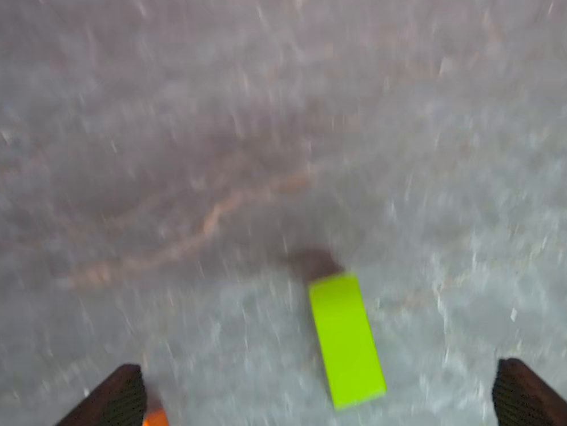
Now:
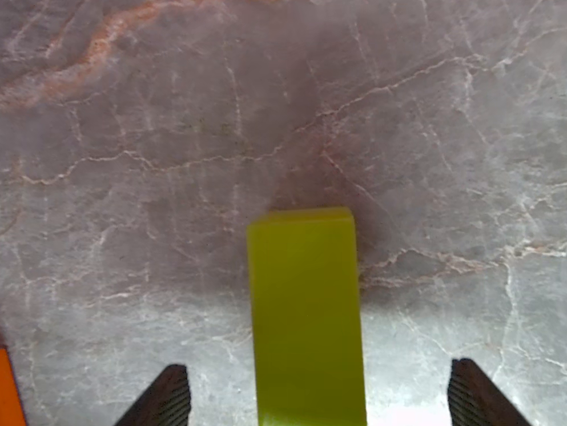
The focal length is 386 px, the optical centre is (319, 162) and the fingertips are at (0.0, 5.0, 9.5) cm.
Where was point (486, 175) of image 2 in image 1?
[412, 250]
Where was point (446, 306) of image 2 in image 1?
[411, 324]
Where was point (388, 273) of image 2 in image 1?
[377, 312]
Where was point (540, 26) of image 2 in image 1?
[417, 177]
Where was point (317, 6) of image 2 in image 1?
[315, 186]
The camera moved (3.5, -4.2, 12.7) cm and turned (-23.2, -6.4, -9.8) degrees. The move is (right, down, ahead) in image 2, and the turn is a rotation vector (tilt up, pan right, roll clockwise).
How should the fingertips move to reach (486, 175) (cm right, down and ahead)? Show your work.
Match in image 1: (412, 250)
Lens distortion: small, but non-square pixels can throw off triangulation
Depth ≈ 13.1 cm
Right of the camera = (x − centre x) × depth ÷ focal length = (486 − 319) × 13.1 ÷ 386 = 5.7 cm
Down from the camera = (y − centre y) × depth ÷ focal length = (175 − 162) × 13.1 ÷ 386 = 0.4 cm
From the fingertips = (right, down, depth) − fingertips = (5.7, 0.4, 13.1) − (0.0, 5.0, 9.5) = (5.7, -4.6, 3.6) cm
Between the fingers? no
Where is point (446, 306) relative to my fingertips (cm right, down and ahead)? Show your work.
Match in image 1: (411, 324)
Lens distortion: small, but non-square pixels can throw off triangulation
Depth ≈ 13.1 cm
Right of the camera ≈ 4.3 cm
Down from the camera ≈ 4.6 cm
From the fingertips = (right, down, depth) − fingertips = (4.3, 4.6, 13.1) − (0.0, 5.0, 9.5) = (4.3, -0.4, 3.6) cm
Between the fingers? no
